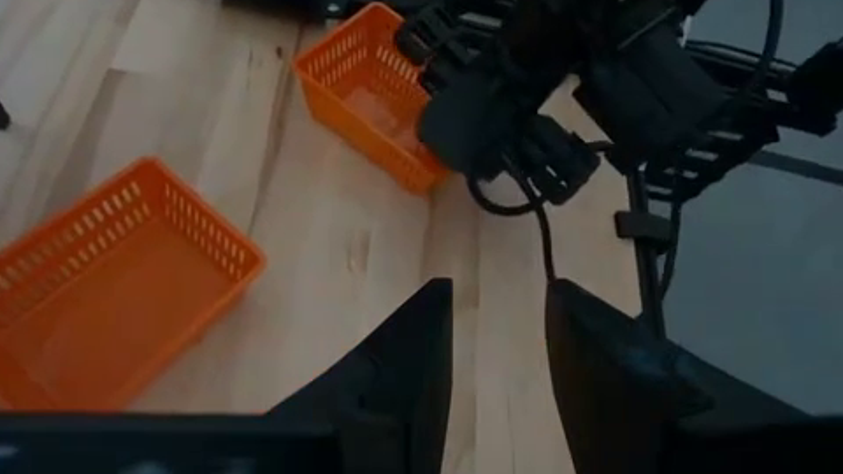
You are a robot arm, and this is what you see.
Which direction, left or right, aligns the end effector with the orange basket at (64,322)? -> left
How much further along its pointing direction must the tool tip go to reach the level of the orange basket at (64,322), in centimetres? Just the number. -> 22.2
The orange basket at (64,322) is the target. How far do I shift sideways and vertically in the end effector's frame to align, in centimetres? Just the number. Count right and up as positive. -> -26.7, -13.8
